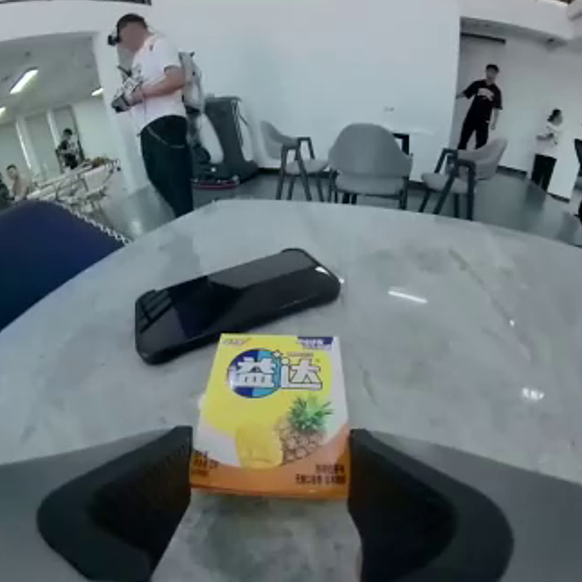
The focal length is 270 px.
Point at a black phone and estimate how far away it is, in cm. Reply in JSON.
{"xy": [238, 301], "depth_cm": 19.5}
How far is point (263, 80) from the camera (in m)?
2.695
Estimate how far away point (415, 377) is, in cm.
14.2
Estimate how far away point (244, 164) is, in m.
3.178
